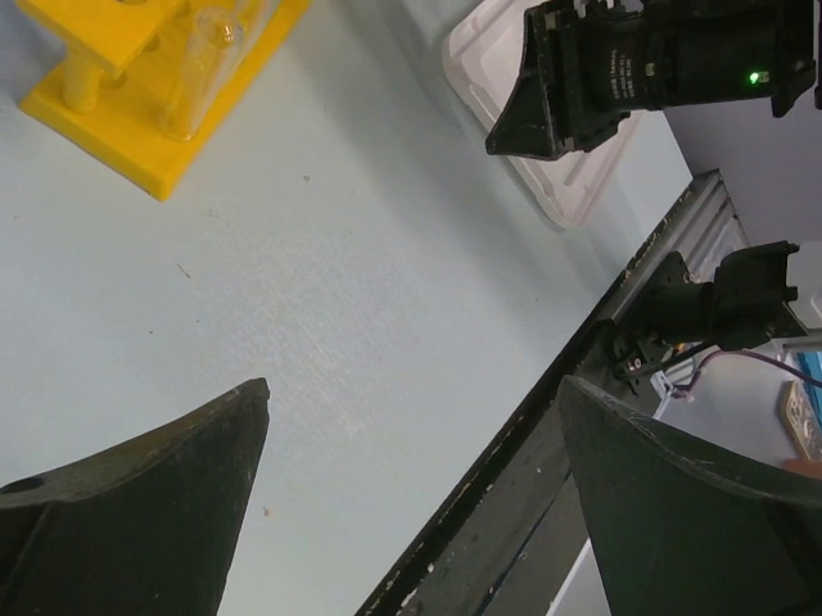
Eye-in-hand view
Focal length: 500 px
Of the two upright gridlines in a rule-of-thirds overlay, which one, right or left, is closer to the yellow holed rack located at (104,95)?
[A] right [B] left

B

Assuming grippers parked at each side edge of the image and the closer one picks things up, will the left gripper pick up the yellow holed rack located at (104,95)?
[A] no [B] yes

B

